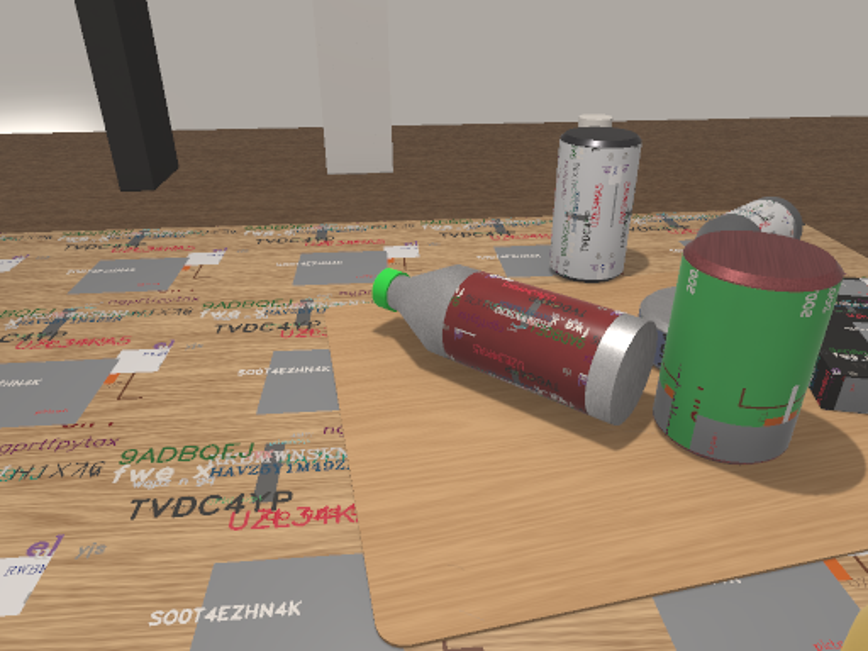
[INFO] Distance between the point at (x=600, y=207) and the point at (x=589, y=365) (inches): 8.4 inches
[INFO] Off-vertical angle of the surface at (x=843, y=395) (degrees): 0°
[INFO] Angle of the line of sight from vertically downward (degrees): 62°
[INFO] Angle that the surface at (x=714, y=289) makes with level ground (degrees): 90°
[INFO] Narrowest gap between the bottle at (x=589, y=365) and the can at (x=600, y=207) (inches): 5.0 inches
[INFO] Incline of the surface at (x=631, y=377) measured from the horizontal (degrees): 90°
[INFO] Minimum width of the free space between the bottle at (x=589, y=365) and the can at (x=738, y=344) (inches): 0.3 inches
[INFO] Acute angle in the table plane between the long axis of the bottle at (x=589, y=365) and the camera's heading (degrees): 51°
